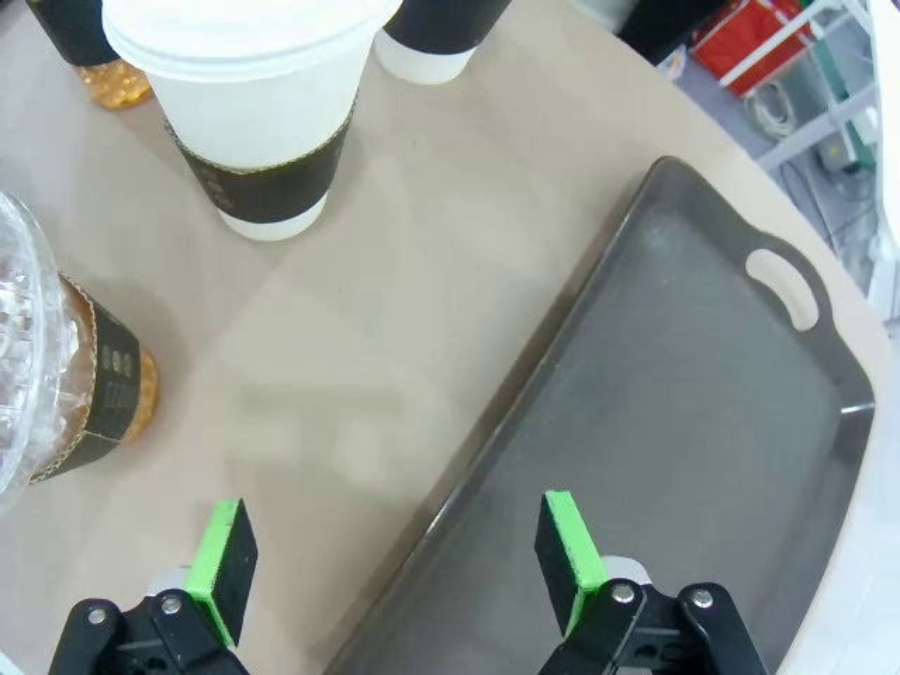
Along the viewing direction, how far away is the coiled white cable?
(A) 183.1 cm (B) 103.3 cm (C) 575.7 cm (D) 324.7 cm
A
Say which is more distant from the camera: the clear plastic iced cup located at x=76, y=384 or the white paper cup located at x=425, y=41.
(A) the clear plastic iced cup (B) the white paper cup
B
